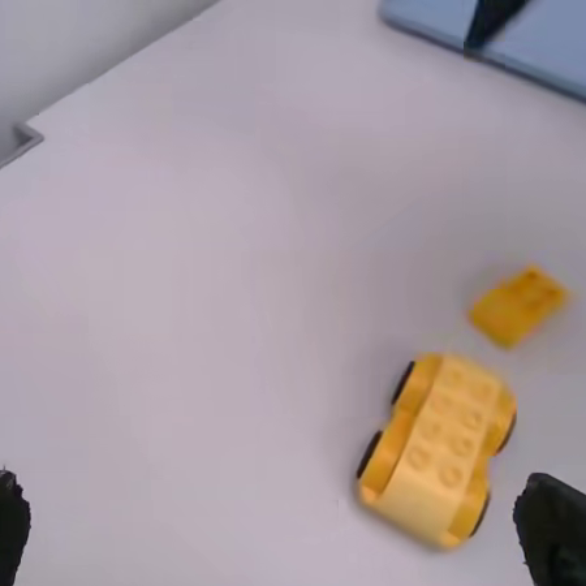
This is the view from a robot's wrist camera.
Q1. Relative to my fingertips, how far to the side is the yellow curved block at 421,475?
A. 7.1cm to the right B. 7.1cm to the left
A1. A. 7.1cm to the right

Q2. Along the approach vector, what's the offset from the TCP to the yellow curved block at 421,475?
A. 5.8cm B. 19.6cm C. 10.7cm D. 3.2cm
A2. C. 10.7cm

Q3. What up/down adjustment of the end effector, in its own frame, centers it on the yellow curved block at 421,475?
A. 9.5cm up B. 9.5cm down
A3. B. 9.5cm down

